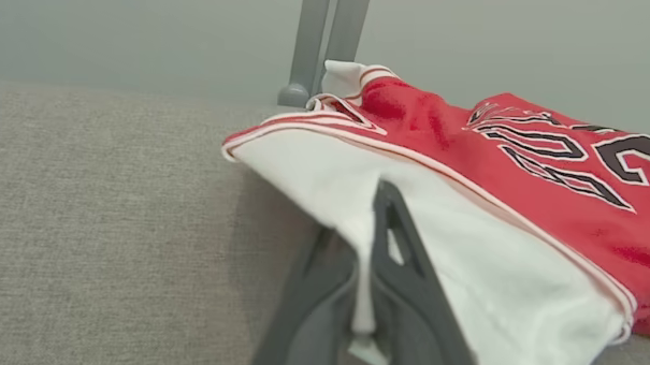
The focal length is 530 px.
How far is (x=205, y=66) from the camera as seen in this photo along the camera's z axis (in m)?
0.66

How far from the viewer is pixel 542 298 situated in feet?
0.49

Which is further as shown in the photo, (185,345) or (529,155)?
(529,155)

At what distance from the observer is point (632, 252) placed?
0.744ft

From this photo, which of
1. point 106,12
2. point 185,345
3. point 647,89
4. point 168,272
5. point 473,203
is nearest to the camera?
point 473,203

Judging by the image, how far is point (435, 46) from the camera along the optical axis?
0.68 meters

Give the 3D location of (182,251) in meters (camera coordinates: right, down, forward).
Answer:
(-0.063, 0.030, 0.234)

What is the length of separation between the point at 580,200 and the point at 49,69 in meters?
0.61

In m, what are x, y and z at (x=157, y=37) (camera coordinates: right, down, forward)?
(-0.200, -0.174, 0.627)

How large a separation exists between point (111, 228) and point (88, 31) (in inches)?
18.07

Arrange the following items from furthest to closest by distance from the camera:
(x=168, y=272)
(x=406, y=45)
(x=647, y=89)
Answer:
1. (x=647, y=89)
2. (x=406, y=45)
3. (x=168, y=272)

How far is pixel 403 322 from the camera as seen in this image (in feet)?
0.24

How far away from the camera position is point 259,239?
9.81 inches

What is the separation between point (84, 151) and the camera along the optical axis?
0.28m

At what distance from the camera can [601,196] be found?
257 millimetres

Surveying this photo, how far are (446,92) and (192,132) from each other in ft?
1.59

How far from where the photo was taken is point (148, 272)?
222mm

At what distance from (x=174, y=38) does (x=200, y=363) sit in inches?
20.41

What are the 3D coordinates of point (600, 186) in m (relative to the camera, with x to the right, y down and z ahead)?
(0.144, 0.002, 0.268)

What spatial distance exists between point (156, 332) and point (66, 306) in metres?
0.04

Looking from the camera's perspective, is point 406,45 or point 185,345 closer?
point 185,345

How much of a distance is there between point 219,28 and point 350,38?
0.16 m

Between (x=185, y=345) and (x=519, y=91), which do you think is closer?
(x=185, y=345)
